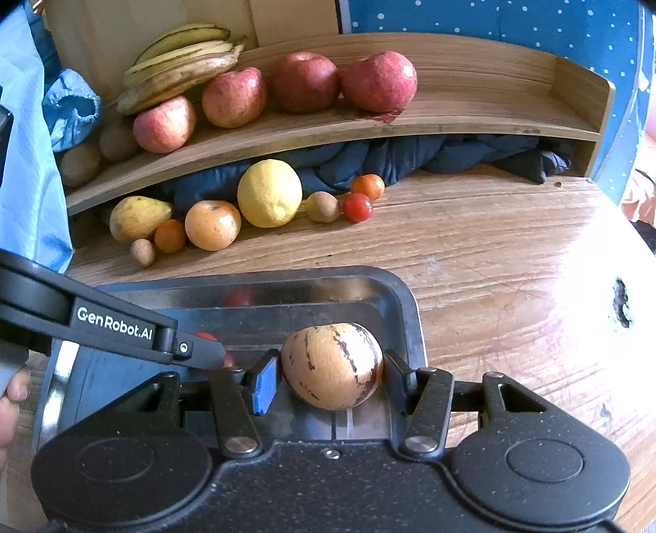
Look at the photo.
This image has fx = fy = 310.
- straight-line distance the shelf at (451, 119) to the wooden bench at (472, 246): 12.4 cm.
- nearer of the spot at (141, 176) and the spot at (502, 289): The spot at (502, 289).
- the spot at (217, 242) depth from viewpoint: 24.2 cm.
